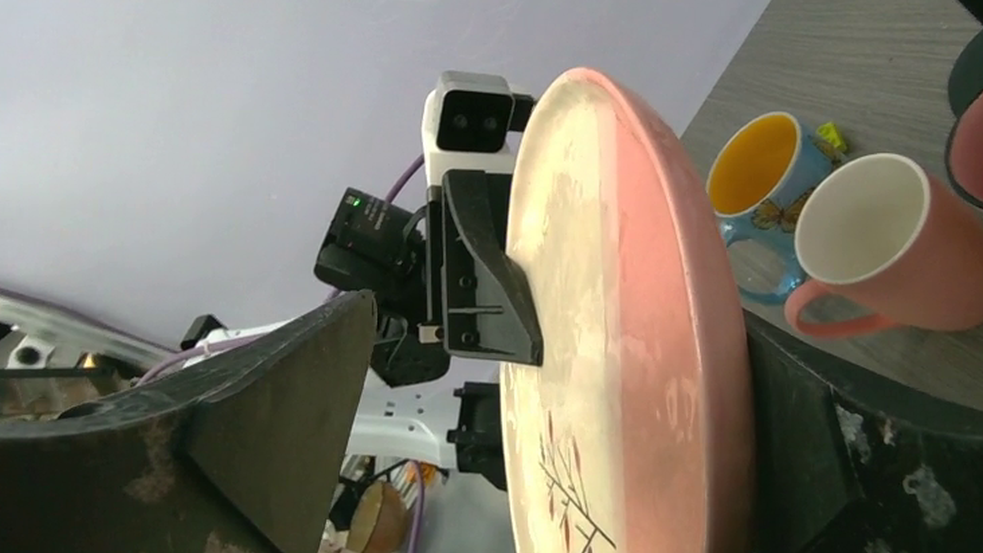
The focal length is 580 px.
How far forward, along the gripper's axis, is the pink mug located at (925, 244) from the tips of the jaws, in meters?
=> about 0.103 meters
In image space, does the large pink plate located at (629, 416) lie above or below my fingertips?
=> below
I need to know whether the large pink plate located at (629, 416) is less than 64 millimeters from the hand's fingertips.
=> yes
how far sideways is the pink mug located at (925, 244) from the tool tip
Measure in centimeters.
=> 19.5 centimeters right
